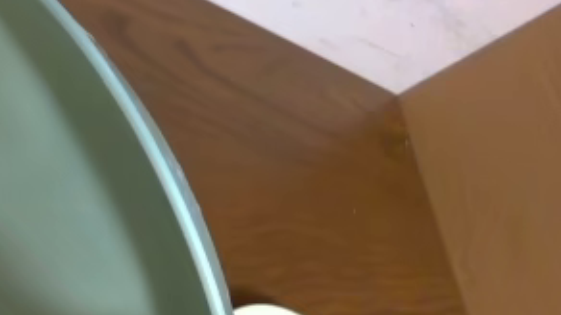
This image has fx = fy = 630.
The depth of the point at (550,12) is 76 cm.
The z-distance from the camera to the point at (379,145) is 77 cm.
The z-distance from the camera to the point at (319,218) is 60 cm.
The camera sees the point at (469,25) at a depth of 76 cm.
